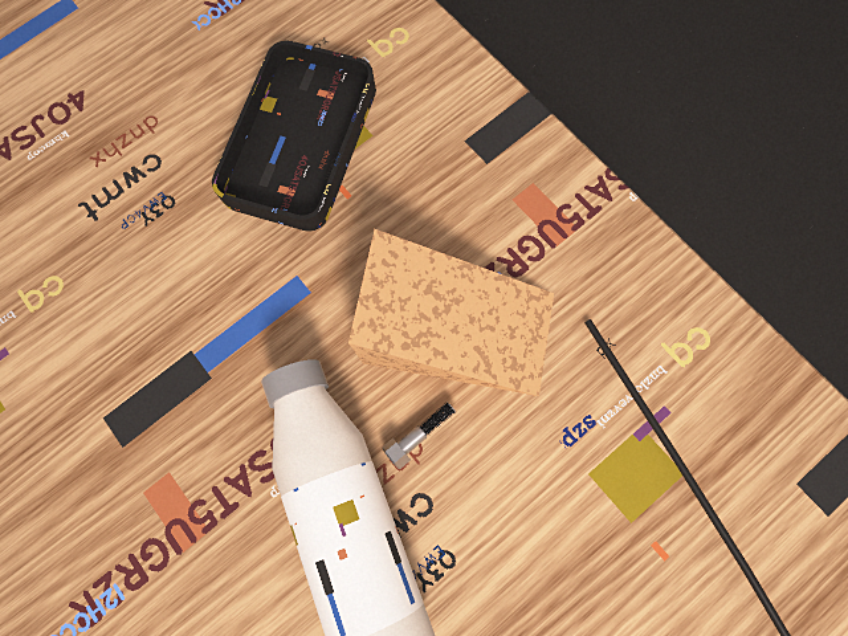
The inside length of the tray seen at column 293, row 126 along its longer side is 0.101 m.
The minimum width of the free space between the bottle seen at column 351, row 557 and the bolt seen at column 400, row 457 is 0.008 m.
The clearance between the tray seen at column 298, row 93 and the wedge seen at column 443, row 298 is 0.043 m.
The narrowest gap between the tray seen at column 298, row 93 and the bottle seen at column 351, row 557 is 0.081 m.
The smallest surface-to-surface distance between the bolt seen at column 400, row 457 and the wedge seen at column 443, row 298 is 0.012 m.
